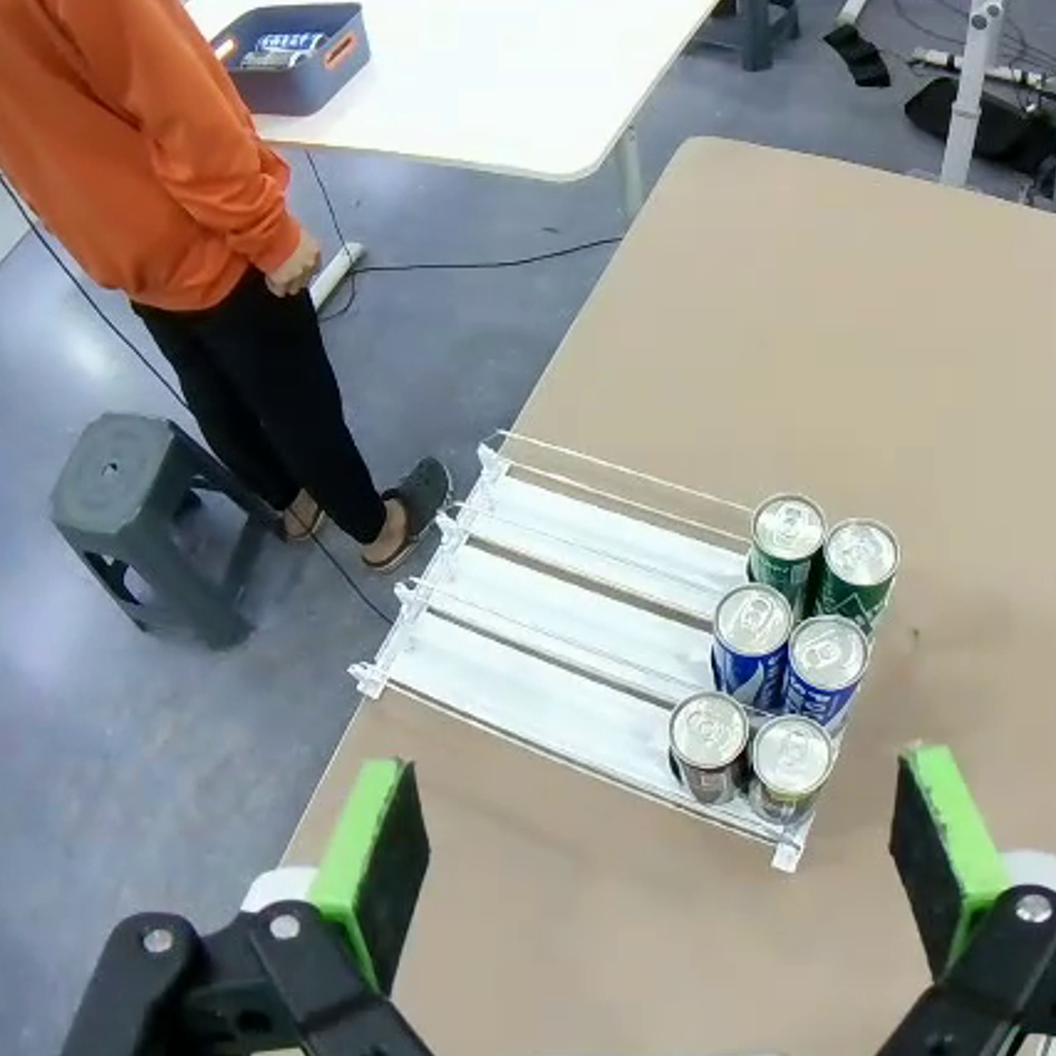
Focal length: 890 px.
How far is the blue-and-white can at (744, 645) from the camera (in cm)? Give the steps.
Physical size ≈ 4.6 cm
Edge pixels: (716, 641), (787, 651)
Size in the image = √((787 − 716)² + (651 − 641)²) = 72 px
Depth = focal length × physical size / size in the image = 890 × 4.6 / 72 = 56.9 cm
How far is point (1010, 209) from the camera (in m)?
0.970
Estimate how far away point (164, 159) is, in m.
0.891
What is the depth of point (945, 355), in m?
0.856
